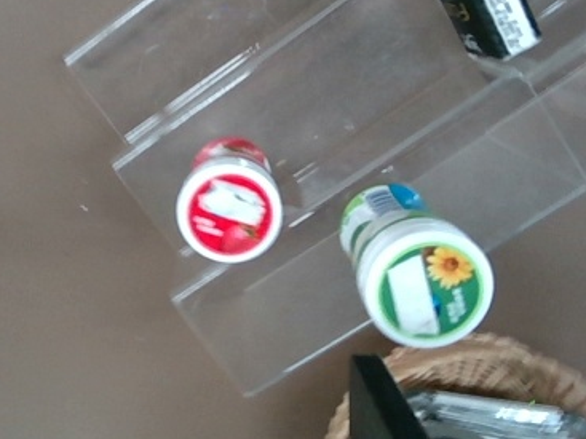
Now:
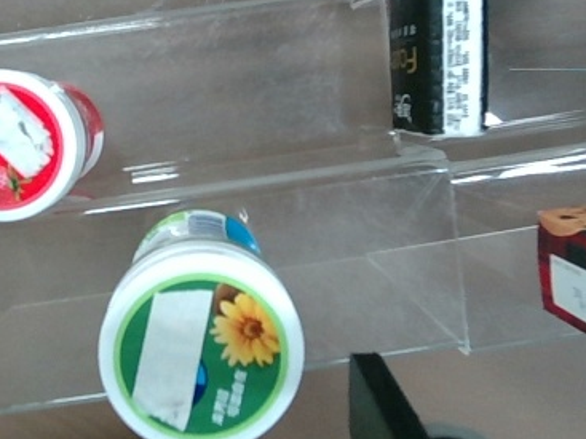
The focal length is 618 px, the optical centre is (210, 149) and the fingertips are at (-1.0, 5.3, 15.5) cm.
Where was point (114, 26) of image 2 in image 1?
[234, 81]
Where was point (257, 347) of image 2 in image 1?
[459, 272]
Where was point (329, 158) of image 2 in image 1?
[434, 103]
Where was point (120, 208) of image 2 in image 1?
[311, 212]
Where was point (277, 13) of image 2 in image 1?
[343, 13]
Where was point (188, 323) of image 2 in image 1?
[414, 278]
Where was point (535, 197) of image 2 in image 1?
out of view
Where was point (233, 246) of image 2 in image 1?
[415, 219]
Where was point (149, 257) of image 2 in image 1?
[368, 251]
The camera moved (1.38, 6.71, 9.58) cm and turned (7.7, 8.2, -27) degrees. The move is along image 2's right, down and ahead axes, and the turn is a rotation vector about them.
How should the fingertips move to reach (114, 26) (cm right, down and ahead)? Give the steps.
Same point in image 1: (234, 81)
Lens distortion: small
With the camera's turn undone = (234, 81) rotated by (-7.7, -8.2, 27) degrees = (158, 159)
Parallax in y = 159 - 26 = 133 px
Pixels from centre = 159 - 149 = 10 px
Depth = (focal length * move down - pixels from centre * move ahead) / parallax = (618 * 6.71 - 10 * 9.58) / 133 = (4146.78 - 95.8) / 133 = 4050.98 / 133 = 30.5 cm
Right of the camera = (x - centre x) * depth / focal length = (114 - 210) * 30.5 / 618 = -4.7 cm
Down from the camera = (y - centre y) * depth / focal length = (26 - 149) * 30.5 / 618 = -6.1 cm
From the fingertips = (right, down, depth) - fingertips = (-4.7, -6.1, 30.5) - (-1.0, 5.3, 15.5) = (-3.7, -11.4, 15.0) cm
Would closing now pinch that exact spot? no
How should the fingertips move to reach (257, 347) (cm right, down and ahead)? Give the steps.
Same point in image 1: (459, 272)
Lens distortion: small
With the camera's turn undone = (459, 272) rotated by (-7.7, -8.2, 27) degrees = (272, 434)
Parallax in y = 434 - 347 = 87 px
Pixels from centre = 434 - 149 = 285 px
Depth = (focal length * move down - pixels from centre * move ahead) / parallax = (618 * 6.71 - 285 * 9.58) / 87 = (4146.78 - 2730.3) / 87 = 1416.48 / 87 = 16.3 cm
Right of the camera = (x - centre x) * depth / focal length = (257 - 210) * 16.3 / 618 = 1.2 cm
Down from the camera = (y - centre y) * depth / focal length = (347 - 149) * 16.3 / 618 = 5.2 cm
From the fingertips = (right, down, depth) - fingertips = (1.2, 5.2, 16.3) - (-1.0, 5.3, 15.5) = (2.2, -0.1, 0.8) cm
Would closing now pinch that exact spot? maybe
